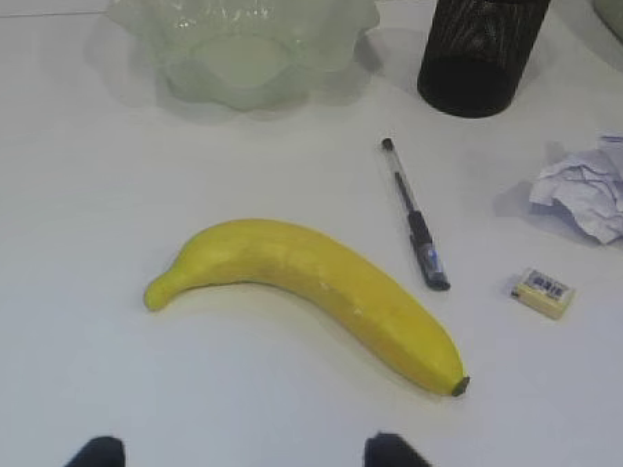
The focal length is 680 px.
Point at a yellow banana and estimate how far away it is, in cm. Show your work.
Pixel: (319, 292)
Opposite edges: (178, 254), (447, 333)
Size in the image = √((447 − 178)² + (333 − 254)²) = 280 px
Physical size ≈ 16.8 cm
Distance = focal length × physical size ÷ size in the image = 680 × 16.8 ÷ 280 = 40.8 cm
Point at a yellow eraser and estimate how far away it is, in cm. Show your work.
Pixel: (546, 292)
Opposite edges: (534, 308), (551, 278)
Size in the image = √((551 − 534)² + (308 − 278)²) = 34 px
Physical size ≈ 2.2 cm
Distance = focal length × physical size ÷ size in the image = 680 × 2.2 ÷ 34 = 44.0 cm
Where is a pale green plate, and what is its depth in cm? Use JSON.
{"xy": [245, 44], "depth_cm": 61.2}
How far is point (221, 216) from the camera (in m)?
0.48
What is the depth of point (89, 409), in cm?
38.6
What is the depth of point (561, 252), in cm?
46.4
